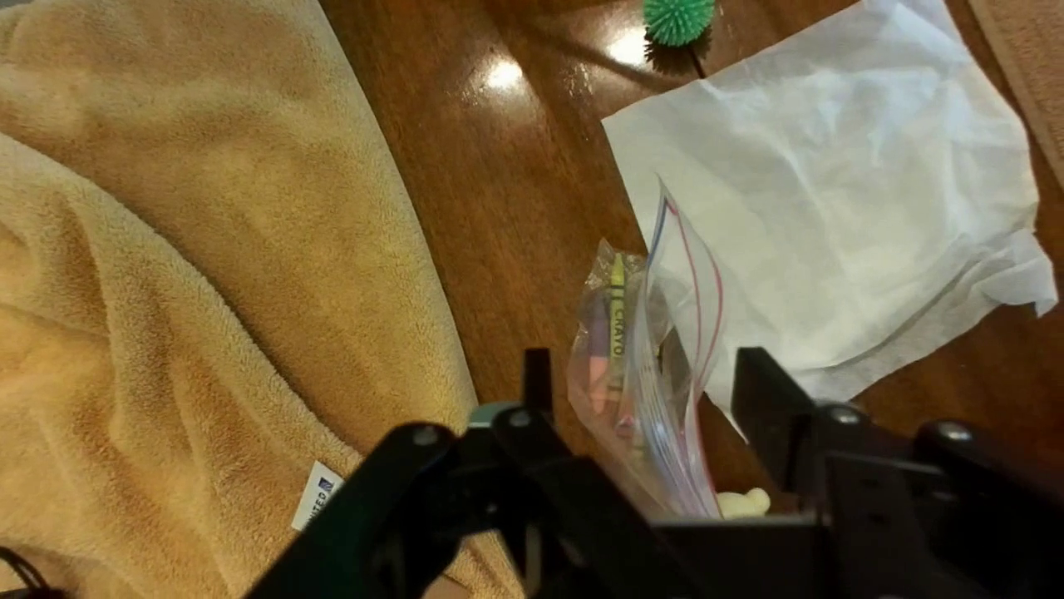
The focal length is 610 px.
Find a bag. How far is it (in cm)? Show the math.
Location: (652, 314)
Edges: (573, 350), (718, 353)
Size in pixels = √((718 - 573)² + (353 - 350)²) = 145 px
Real size ≈ 8.0 cm
Distance = focal length × real size / size in pixels = 610 × 8.0 / 145 = 33.7 cm
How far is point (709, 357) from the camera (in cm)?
32.6
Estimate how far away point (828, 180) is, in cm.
31.7
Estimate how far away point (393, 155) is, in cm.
38.3
